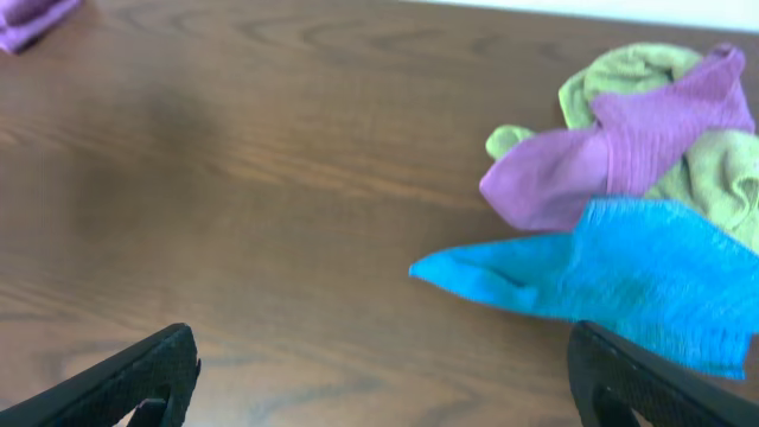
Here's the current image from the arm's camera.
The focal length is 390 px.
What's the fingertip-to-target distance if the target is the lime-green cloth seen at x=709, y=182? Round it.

approximately 40 centimeters

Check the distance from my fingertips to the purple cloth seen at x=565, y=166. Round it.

approximately 34 centimeters

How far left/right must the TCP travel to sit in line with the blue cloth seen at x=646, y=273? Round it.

right 24 centimeters

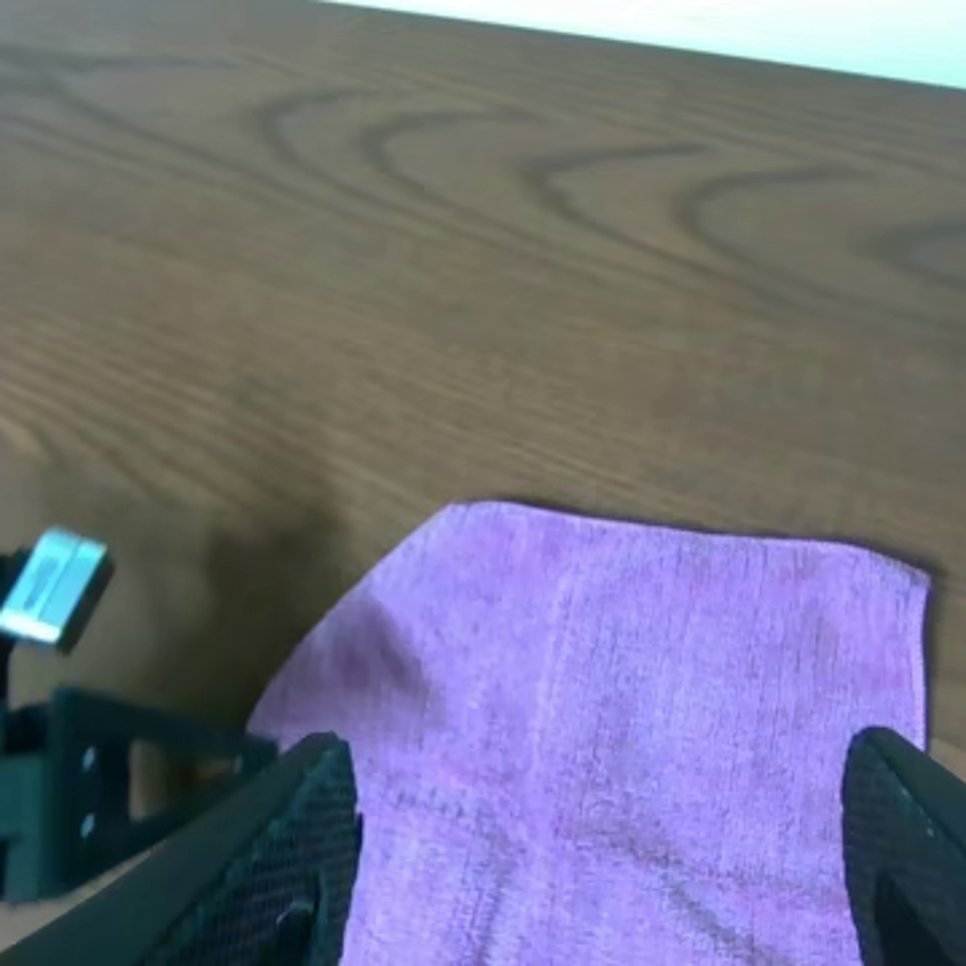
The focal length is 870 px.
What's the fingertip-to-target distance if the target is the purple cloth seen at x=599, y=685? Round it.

approximately 30 centimeters

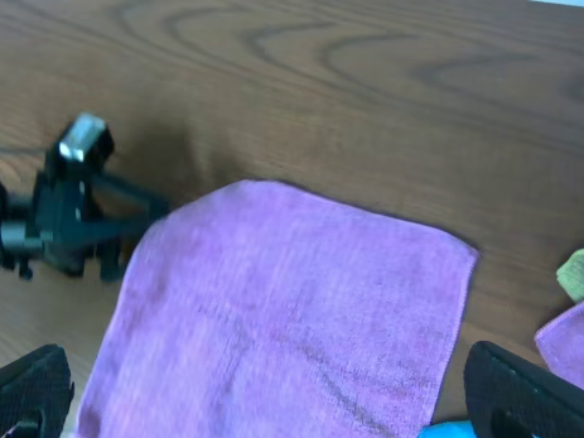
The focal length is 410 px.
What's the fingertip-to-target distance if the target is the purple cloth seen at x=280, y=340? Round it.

approximately 28 centimeters

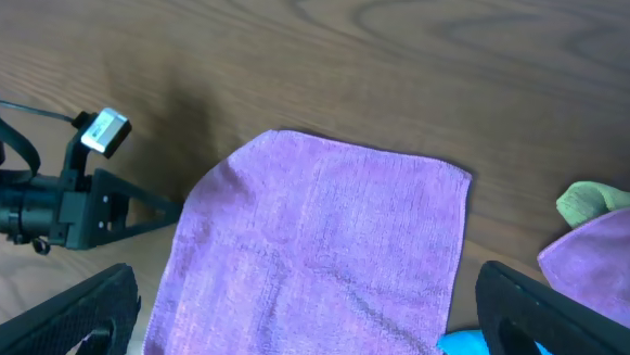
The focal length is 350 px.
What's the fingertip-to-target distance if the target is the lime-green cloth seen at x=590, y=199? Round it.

approximately 34 centimeters

